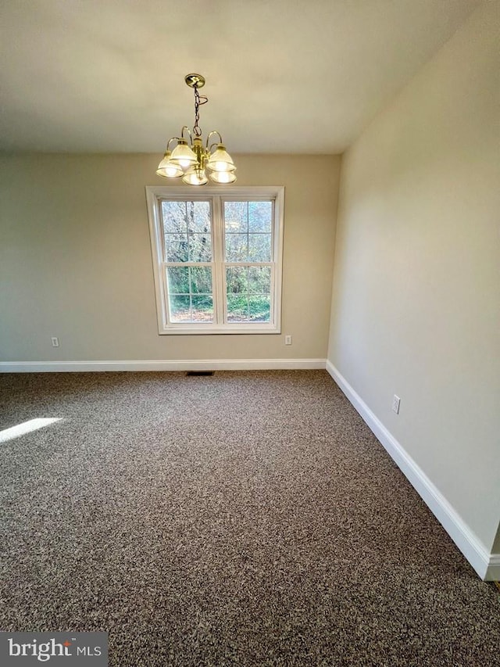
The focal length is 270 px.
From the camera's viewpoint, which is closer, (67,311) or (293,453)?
(293,453)

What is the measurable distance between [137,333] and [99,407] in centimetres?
104

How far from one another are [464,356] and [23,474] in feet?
8.99

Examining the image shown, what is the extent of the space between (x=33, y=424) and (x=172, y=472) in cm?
143

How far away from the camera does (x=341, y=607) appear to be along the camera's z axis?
1.10 meters

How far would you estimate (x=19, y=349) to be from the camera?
10.9 feet

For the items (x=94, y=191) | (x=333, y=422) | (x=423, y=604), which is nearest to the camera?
(x=423, y=604)

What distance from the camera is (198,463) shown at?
1.91 m

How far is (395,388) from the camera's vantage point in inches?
76.2

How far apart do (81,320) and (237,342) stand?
6.32 feet

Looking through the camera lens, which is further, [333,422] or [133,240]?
[133,240]

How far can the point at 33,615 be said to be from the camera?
106cm

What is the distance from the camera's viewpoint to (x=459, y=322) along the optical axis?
1348 mm

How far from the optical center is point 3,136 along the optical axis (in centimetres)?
243

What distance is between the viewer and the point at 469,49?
125 cm

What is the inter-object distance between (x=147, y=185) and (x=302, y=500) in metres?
3.27

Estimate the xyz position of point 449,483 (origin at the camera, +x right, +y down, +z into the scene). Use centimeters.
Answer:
(106, 80, 143)

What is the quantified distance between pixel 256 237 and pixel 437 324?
226 cm

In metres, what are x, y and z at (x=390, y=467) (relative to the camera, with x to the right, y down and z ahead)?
(0.98, 0.93, 1.87)

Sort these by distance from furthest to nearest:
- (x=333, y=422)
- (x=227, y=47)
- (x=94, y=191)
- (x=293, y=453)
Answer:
1. (x=94, y=191)
2. (x=333, y=422)
3. (x=293, y=453)
4. (x=227, y=47)

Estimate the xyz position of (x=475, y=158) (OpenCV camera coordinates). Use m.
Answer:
(1.04, -0.81, 1.24)

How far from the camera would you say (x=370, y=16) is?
4.07 ft
